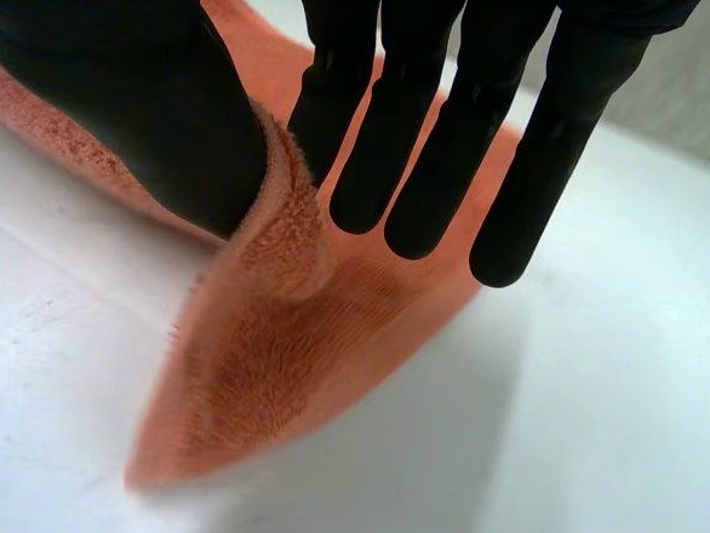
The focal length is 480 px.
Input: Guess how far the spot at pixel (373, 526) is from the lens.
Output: about 0.143m
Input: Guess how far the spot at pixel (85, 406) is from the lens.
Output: about 0.147m
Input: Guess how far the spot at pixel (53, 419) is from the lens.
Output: about 0.141m
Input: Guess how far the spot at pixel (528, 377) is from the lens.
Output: about 0.204m
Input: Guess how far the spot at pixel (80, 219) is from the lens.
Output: about 0.207m
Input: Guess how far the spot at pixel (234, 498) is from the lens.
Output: about 0.138m
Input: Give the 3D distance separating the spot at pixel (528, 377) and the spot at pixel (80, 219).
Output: about 0.206m
